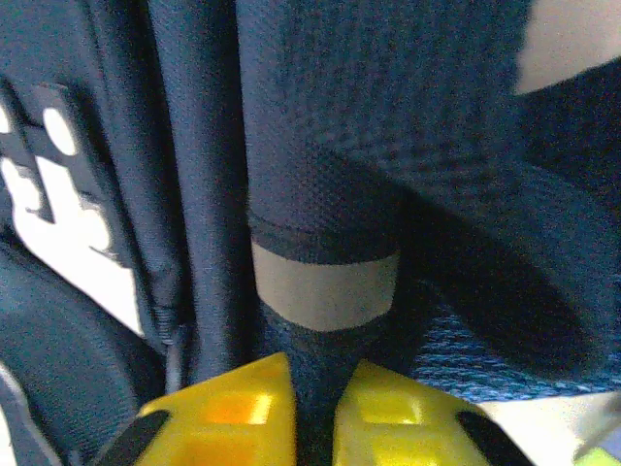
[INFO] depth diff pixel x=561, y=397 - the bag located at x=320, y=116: 4.0 cm
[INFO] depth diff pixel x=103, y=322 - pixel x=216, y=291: 5.5 cm
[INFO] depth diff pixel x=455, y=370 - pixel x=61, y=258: -7.6 cm
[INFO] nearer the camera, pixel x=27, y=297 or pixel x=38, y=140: Pixel x=38, y=140
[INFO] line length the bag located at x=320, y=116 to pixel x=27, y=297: 20.3 cm
